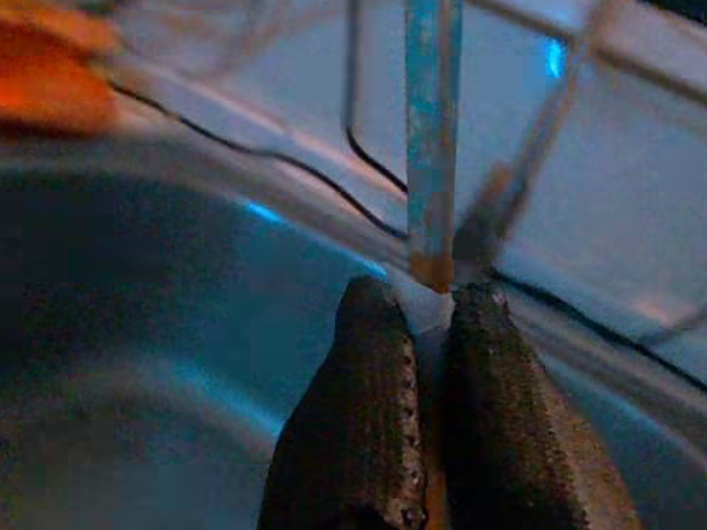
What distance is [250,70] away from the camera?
0.51 meters

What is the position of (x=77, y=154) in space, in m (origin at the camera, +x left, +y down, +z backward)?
(0.173, -0.070, -0.367)

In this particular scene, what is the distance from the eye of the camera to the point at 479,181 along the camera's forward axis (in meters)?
0.46

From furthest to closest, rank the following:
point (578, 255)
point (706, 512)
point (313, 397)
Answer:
point (578, 255), point (706, 512), point (313, 397)

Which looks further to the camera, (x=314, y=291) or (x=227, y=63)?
(x=227, y=63)

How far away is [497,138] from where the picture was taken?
1.447 ft

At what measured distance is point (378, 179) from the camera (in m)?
0.48

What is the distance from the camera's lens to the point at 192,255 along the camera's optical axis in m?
0.42

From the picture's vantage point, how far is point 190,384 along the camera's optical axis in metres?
0.44

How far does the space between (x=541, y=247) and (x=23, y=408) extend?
1.278ft

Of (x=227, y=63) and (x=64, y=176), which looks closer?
(x=64, y=176)

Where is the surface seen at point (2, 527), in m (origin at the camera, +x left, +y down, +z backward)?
(0.193, 0.144, -0.327)

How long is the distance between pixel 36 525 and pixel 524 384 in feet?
1.18

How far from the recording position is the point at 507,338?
75 mm

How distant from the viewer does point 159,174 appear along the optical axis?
0.40 meters

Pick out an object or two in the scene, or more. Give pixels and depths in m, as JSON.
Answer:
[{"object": "thin blue stick", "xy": [432, 88], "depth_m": 0.072}]

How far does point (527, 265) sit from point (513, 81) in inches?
5.80

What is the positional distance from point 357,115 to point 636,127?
0.723 feet
